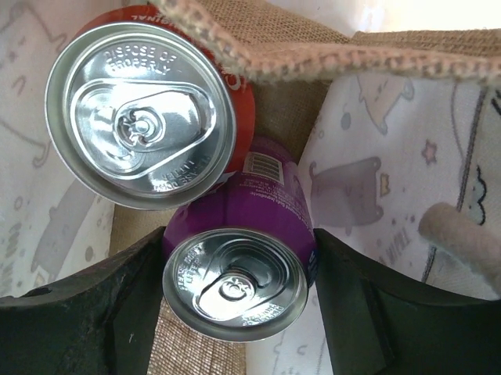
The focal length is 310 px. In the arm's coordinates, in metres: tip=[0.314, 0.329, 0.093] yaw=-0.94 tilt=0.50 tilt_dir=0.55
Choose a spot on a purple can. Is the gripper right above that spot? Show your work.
Purple can: pixel (235, 281)
Spot straight below the gripper: (242, 231)
Offset right in the picture ≈ -0.004 m
Offset up in the picture ≈ 0.004 m
Picture right, in the arm's axes = (cos(yaw), sin(yaw)) = (cos(-0.94), sin(-0.94)) = (0.590, -0.808)
Picture up, in the arm's axes = (-sin(yaw), cos(yaw)) = (0.808, 0.590)
Move = offset right × picture right + offset up × picture up = -0.004 × (0.590, -0.808) + 0.004 × (0.808, 0.590) = (0.001, 0.006) m
Target = tip + move = (0.314, 0.329) + (0.001, 0.006) = (0.315, 0.335) m
Length of the move = √(0.001² + 0.006²) = 0.006 m
Lined up (within 0.02 m)? 0.006 < 0.02, so yes
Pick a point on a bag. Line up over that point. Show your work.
Bag: pixel (391, 156)
Spot straight below the gripper: (242, 231)
Offset right in the picture ≈ 0.055 m
Offset up in the picture ≈ 0.044 m
Picture right, in the arm's axes = (cos(yaw), sin(yaw)) = (cos(-0.94), sin(-0.94)) = (0.590, -0.808)
Picture up, in the arm's axes = (-sin(yaw), cos(yaw)) = (0.808, 0.590)
Move = offset right × picture right + offset up × picture up = 0.055 × (0.590, -0.808) + 0.044 × (0.808, 0.590) = (0.068, -0.018) m
Target = tip + move = (0.314, 0.329) + (0.068, -0.018) = (0.382, 0.311) m
Length of the move = √(0.068² + (-0.018)²) = 0.070 m
Lined up to begin with (within 0.02 m)? 0.070 ≥ 0.02, so no
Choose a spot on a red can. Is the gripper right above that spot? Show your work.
Red can: pixel (141, 113)
Spot straight below the gripper: (242, 231)
Offset right in the picture ≈ -0.030 m
Offset up in the picture ≈ 0.061 m
Picture right, in the arm's axes = (cos(yaw), sin(yaw)) = (cos(-0.94), sin(-0.94)) = (0.590, -0.808)
Picture up, in the arm's axes = (-sin(yaw), cos(yaw)) = (0.808, 0.590)
Move = offset right × picture right + offset up × picture up = -0.030 × (0.590, -0.808) + 0.061 × (0.808, 0.590) = (0.032, 0.060) m
Target = tip + move = (0.314, 0.329) + (0.032, 0.060) = (0.346, 0.389) m
Length of the move = √(0.032² + 0.060²) = 0.068 m
Lined up (within 0.02 m)? 0.068 ≥ 0.02, so no
